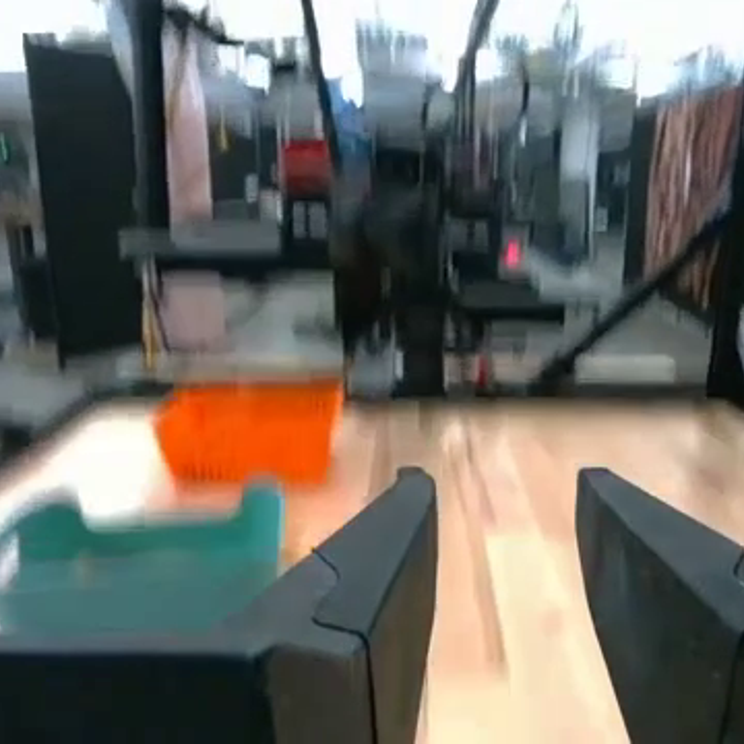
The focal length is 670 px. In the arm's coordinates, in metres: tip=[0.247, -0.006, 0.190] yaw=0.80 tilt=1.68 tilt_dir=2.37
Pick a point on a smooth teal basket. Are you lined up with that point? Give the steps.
Smooth teal basket: at (145, 577)
Going straight down, the gripper lands: below the image
Error right in the image ≈ -0.157 m
Error up in the image ≈ 0.197 m
Image right, in the arm's axes = (cos(yaw), sin(yaw)) = (cos(0.80), sin(0.80)) = (0.697, 0.717)
Image up, in the arm's axes = (-sin(yaw), cos(yaw)) = (-0.717, 0.697)
Move = error right × image right + error up × image up = -0.157 × (0.697, 0.717) + 0.197 × (-0.717, 0.697) = (-0.251, 0.025) m
New position = tip + move = (0.247, -0.006) + (-0.251, 0.025) = (-0.004, 0.019) m
Distance to move = √((-0.251)² + 0.025²) = 0.252 m
Lined up (within 0.02 m)? 0.252 ≥ 0.02, so no
